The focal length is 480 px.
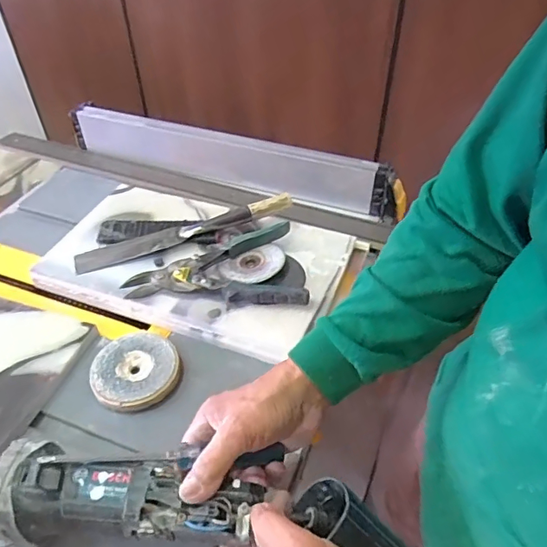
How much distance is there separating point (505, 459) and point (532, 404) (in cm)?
4.4

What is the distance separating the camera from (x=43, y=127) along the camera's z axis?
92.78 inches

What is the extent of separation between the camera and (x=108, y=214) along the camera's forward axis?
0.76m

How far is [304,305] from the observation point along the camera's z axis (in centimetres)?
61.4

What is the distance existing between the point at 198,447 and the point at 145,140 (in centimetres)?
62.6

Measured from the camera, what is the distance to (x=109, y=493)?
387 mm

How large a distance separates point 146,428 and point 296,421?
8.19 inches

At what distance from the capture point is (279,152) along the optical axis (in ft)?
2.65

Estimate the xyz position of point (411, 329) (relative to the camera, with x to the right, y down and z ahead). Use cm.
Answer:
(11.9, 4.8, 41.8)

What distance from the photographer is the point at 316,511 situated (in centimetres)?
39.4

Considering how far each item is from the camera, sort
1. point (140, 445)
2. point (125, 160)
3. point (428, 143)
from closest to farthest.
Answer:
point (140, 445), point (125, 160), point (428, 143)

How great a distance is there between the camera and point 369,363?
16.46 inches

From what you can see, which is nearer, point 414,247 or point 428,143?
point 414,247

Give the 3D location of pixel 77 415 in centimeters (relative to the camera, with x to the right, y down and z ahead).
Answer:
(-22.3, 16.2, 54.8)

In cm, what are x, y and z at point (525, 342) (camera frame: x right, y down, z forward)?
(15.0, 4.1, 28.8)

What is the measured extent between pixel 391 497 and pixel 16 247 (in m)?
0.67

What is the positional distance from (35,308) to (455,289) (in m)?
0.53

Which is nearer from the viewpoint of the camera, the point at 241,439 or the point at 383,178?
the point at 241,439

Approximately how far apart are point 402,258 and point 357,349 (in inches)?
3.49

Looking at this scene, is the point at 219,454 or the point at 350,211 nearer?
the point at 219,454

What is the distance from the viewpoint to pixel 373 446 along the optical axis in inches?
52.99

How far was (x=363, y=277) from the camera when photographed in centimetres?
44.5

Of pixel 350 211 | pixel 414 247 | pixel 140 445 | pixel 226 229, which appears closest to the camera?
pixel 414 247
